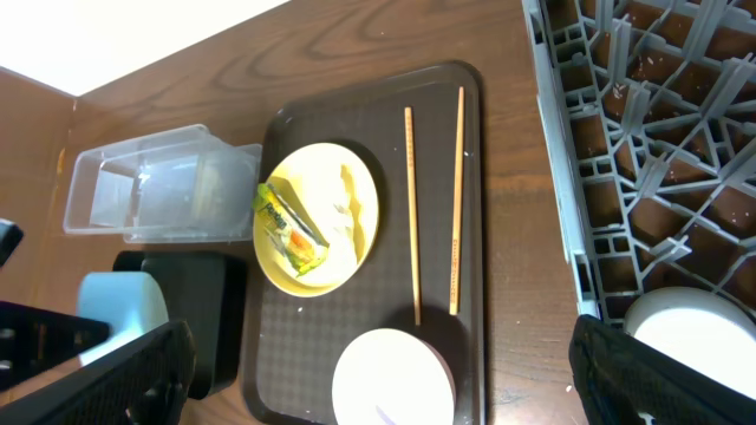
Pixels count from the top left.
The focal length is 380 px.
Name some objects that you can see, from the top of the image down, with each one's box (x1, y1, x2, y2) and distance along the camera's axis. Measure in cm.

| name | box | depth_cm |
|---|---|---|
| gray dish rack | [522, 0, 756, 327] | 31.2 |
| black tray | [240, 63, 485, 425] | 45.7 |
| wooden chopstick | [449, 86, 464, 315] | 37.0 |
| clear plastic container | [64, 125, 260, 243] | 62.4 |
| yellow bowl | [253, 143, 379, 298] | 48.6 |
| yellow snack packet | [253, 183, 328, 276] | 46.6 |
| black tray | [113, 251, 247, 400] | 55.1 |
| white bowl | [625, 287, 756, 399] | 20.5 |
| white plate | [332, 329, 455, 425] | 37.0 |

